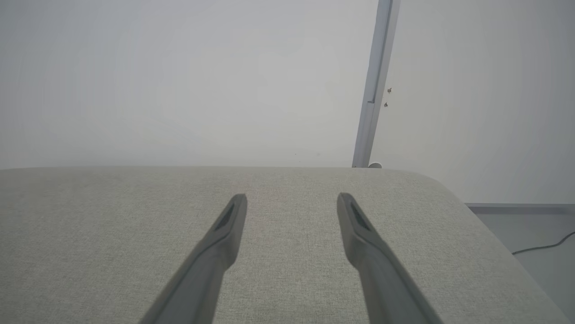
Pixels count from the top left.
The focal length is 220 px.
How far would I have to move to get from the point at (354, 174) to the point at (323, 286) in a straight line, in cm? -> 26 cm
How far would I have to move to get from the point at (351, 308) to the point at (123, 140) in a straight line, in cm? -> 67 cm
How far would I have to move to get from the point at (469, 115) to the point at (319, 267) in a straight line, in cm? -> 63 cm
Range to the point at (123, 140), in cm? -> 60 cm
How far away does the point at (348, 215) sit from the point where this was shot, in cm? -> 9 cm
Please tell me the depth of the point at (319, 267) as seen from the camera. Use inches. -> 10 in
